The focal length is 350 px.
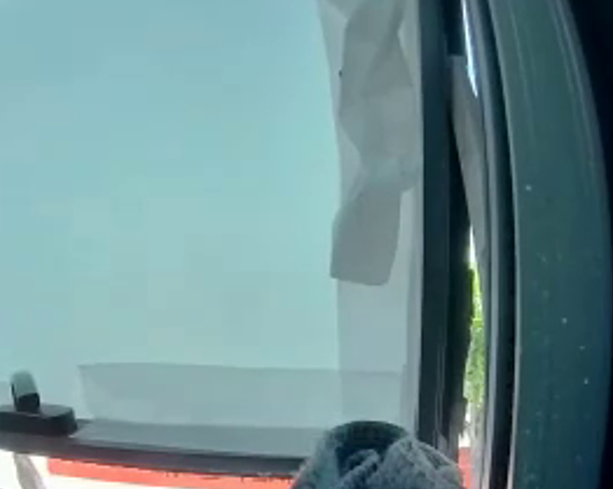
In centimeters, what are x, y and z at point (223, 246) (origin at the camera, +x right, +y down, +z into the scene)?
(-6.8, 0.1, 30.2)

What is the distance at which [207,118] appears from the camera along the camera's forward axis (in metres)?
0.316

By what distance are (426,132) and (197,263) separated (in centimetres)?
20.2

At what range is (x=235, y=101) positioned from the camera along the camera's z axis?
31.2cm

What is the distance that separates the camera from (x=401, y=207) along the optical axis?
19.5cm

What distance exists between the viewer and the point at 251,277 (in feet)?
0.967

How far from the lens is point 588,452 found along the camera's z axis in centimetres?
6.5

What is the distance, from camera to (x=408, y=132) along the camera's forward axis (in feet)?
0.713

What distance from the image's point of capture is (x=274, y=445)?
0.823ft

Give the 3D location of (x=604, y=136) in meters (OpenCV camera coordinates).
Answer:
(0.083, -0.039, 0.086)

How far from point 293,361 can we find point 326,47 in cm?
25.8

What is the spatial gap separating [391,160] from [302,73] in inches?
6.12

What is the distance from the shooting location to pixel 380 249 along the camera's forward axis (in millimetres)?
199

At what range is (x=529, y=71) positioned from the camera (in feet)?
0.326

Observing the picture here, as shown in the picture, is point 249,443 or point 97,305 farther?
point 97,305

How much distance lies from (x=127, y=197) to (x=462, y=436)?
1.125ft

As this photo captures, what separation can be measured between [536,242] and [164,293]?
29.3 centimetres

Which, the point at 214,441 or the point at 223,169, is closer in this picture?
the point at 214,441

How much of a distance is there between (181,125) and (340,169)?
150mm

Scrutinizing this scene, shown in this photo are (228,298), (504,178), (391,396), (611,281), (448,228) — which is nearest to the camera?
(611,281)

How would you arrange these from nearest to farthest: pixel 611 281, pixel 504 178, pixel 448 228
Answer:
pixel 611 281
pixel 504 178
pixel 448 228

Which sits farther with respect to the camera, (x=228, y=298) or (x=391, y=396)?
(x=228, y=298)

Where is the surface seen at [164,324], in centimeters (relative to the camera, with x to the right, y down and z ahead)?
(-12.7, 6.4, 30.7)
